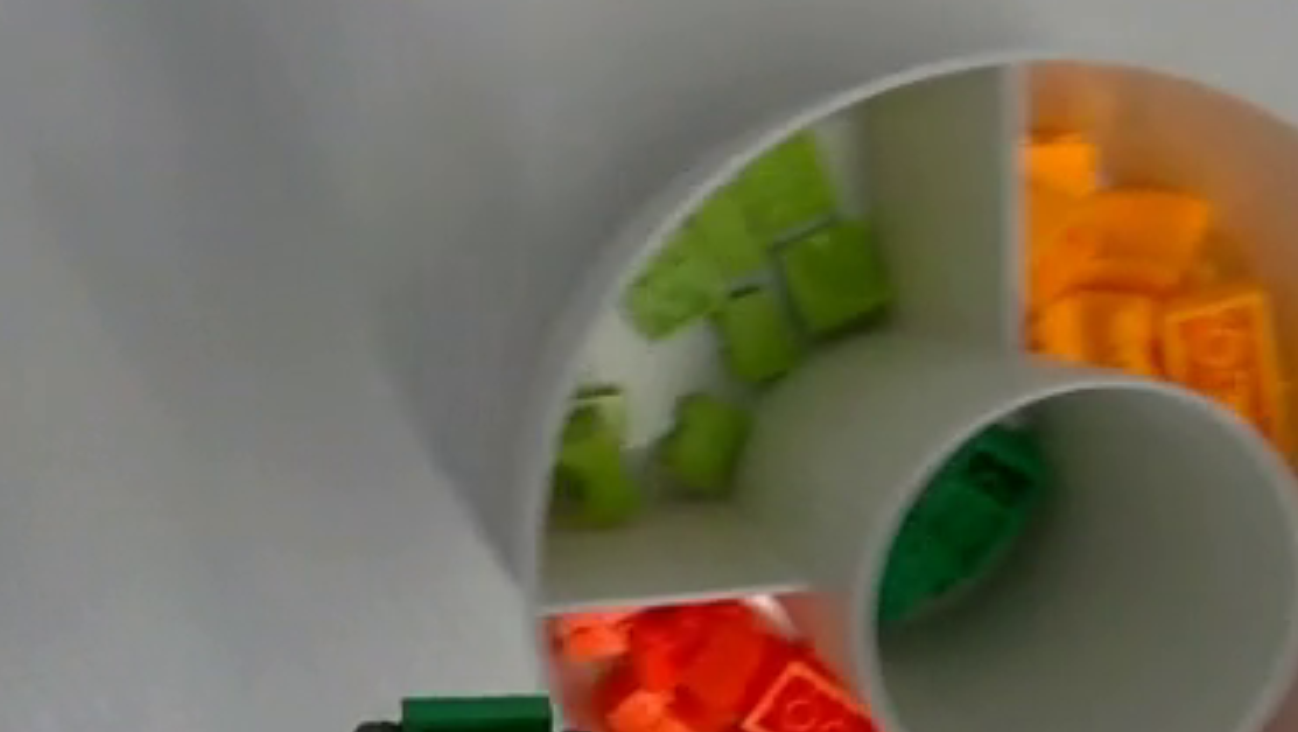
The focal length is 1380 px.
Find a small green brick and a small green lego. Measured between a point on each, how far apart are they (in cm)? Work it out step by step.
Small green brick: pixel (764, 351), depth ~ 25.8 cm
Small green lego: pixel (701, 450), depth ~ 26.2 cm
Gap in the image plane ~ 2.1 cm
Depth gap = 26.2 - 25.8 = 0.4 cm
Total distance = sqrt(gap in the image plane**2 + depth gap**2) = sqrt(2.1**2 + 0.4**2) = 2.1 cm
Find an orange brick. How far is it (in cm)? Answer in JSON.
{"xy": [1222, 344], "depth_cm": 23.7}
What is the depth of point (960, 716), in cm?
21.8
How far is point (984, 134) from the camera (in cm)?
20.0
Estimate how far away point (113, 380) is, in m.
0.29
